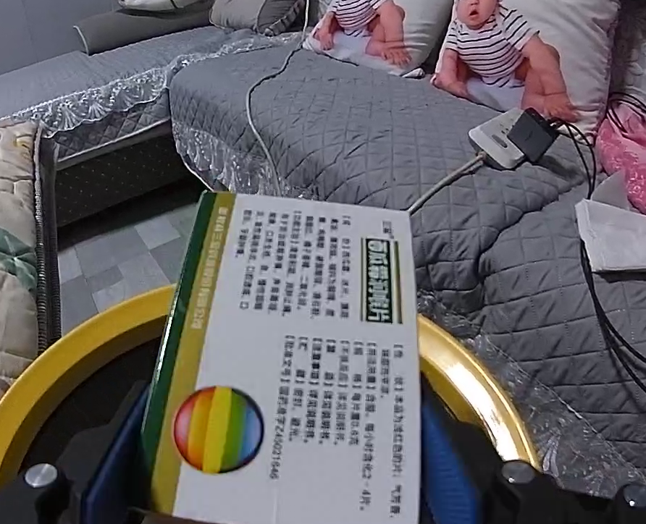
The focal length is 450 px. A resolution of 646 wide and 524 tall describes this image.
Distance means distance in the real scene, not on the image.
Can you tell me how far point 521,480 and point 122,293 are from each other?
112.3cm

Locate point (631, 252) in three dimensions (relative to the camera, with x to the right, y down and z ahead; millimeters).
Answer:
(346, -13, 409)

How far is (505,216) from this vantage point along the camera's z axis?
1.673 ft

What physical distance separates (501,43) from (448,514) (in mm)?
912

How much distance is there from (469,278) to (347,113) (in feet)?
1.260

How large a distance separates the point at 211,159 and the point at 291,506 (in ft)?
3.339

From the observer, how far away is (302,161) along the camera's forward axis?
0.693 meters

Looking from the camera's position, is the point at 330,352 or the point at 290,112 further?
the point at 290,112

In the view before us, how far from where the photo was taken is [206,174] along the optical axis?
3.600 feet

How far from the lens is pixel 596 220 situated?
0.434 m

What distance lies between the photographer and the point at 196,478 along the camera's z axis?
0.087 m

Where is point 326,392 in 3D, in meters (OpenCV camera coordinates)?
(0.001, 0.031, 0.102)

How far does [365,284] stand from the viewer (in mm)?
120

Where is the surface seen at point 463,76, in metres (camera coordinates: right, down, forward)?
(0.304, -0.390, 0.852)

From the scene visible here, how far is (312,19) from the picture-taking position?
1.397 m

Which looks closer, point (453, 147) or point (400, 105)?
point (453, 147)

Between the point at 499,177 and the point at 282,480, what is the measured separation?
556mm

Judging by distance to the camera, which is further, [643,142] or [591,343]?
[643,142]

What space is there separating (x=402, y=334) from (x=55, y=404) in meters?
0.200

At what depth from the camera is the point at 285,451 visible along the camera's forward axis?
0.093 meters

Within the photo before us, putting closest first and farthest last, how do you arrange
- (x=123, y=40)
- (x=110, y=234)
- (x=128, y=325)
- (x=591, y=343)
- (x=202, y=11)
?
(x=128, y=325)
(x=591, y=343)
(x=110, y=234)
(x=123, y=40)
(x=202, y=11)

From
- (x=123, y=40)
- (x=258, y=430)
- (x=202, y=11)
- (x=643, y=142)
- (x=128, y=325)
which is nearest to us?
(x=258, y=430)

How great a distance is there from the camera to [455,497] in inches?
3.04
